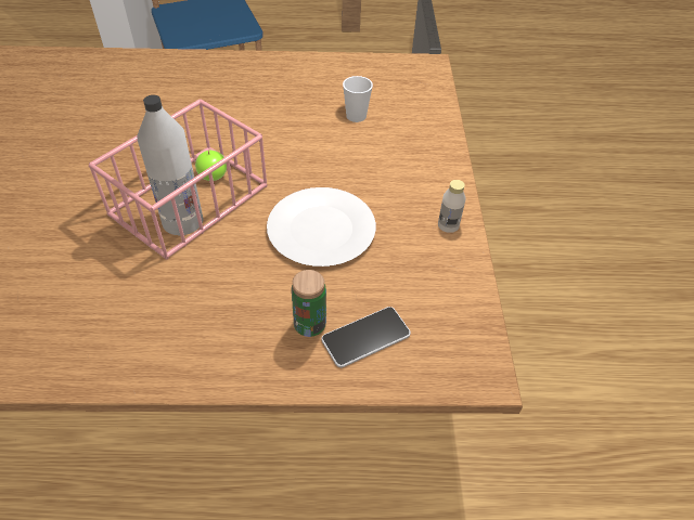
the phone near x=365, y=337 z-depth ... 1.14 m
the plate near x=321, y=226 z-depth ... 1.33 m
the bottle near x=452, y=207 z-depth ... 1.27 m
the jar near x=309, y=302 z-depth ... 1.06 m
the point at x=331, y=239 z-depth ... 1.30 m
